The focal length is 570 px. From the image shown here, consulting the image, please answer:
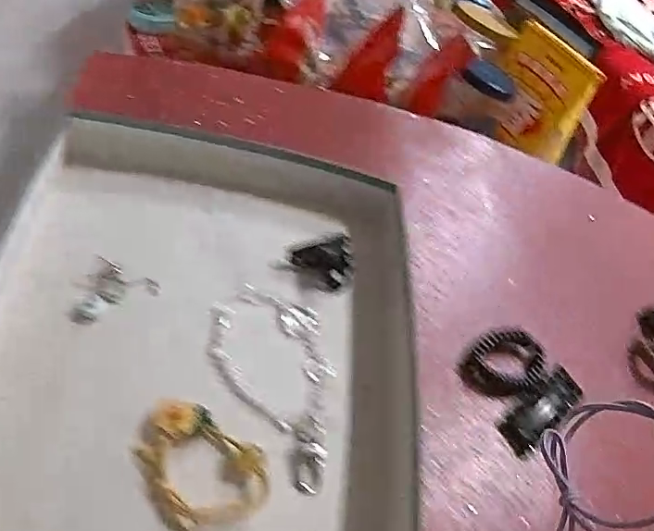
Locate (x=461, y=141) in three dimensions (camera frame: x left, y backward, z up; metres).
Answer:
(-0.125, -0.504, 0.116)

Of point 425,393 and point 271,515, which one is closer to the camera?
point 271,515

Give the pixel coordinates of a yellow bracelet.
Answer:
(201,464)

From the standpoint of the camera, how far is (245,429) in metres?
0.256

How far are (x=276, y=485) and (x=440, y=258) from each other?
0.205 m

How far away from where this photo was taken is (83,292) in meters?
0.274

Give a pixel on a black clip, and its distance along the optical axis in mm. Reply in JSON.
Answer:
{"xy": [321, 256], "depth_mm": 327}

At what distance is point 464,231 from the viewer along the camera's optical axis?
0.419 meters

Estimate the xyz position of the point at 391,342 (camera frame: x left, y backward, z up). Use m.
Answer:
(-0.035, -0.305, -0.040)

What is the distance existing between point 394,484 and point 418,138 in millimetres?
314

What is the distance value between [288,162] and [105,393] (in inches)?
7.21

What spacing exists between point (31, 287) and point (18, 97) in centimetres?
120.4

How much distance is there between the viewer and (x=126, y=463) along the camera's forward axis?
22.6 cm

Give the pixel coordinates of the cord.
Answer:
(613, 478)

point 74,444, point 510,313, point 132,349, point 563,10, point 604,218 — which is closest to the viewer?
point 74,444

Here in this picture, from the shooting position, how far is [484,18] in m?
0.854

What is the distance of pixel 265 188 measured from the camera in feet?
1.186

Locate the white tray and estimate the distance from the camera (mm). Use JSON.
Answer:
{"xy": [2, 367], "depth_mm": 233}

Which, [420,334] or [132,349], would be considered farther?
[420,334]

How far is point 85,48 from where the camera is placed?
56.60 inches

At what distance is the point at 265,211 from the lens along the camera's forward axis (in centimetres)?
35.4

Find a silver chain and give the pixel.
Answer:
(275, 367)
